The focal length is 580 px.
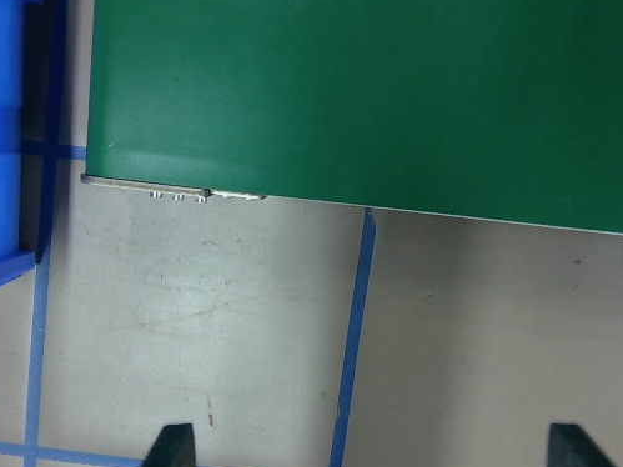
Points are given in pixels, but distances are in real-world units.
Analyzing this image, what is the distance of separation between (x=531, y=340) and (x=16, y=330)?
0.393 meters

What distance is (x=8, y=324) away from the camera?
1.470 feet

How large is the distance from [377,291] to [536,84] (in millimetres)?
184

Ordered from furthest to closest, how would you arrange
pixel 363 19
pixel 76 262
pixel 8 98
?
pixel 76 262 > pixel 8 98 > pixel 363 19

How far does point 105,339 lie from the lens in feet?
1.471

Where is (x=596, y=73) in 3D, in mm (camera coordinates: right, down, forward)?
(174, -98, 347)

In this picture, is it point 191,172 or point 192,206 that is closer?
point 191,172

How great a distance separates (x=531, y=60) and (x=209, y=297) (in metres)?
0.278

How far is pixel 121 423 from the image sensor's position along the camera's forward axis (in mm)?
458

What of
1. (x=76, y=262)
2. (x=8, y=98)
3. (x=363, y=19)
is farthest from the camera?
(x=76, y=262)

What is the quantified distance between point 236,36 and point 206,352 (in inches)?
9.26

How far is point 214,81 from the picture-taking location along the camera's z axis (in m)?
0.351

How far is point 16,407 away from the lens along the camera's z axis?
45.8 cm

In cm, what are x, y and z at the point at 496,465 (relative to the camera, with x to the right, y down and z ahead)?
(14.7, 18.4, 45.7)

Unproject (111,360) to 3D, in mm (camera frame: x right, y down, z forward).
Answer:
(-153, 97, 451)

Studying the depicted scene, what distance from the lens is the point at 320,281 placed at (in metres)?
0.438

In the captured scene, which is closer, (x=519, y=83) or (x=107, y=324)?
(x=519, y=83)

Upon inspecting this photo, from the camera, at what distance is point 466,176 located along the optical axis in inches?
13.95

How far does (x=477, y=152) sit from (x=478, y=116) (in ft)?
0.072

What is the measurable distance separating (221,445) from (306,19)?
32.3 centimetres

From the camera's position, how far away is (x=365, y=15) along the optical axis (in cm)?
34.4

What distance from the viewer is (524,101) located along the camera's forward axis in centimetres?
34.9

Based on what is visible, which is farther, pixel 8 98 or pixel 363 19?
pixel 8 98
